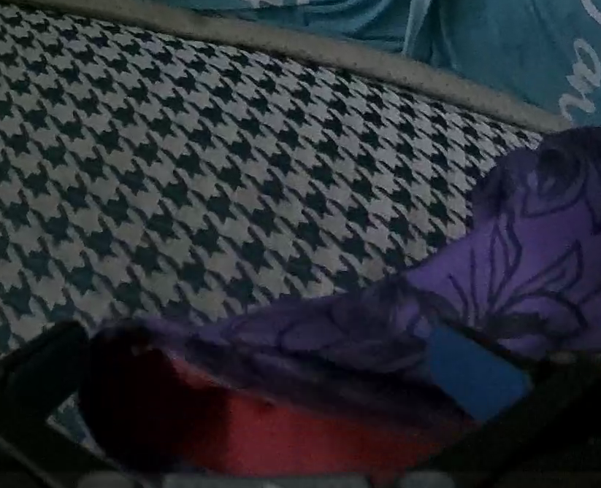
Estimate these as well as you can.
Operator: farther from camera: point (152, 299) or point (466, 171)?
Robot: point (466, 171)
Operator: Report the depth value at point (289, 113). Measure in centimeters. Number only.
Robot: 34.2
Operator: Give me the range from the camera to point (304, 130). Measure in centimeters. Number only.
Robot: 33.5
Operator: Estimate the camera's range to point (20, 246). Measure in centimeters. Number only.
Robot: 24.4
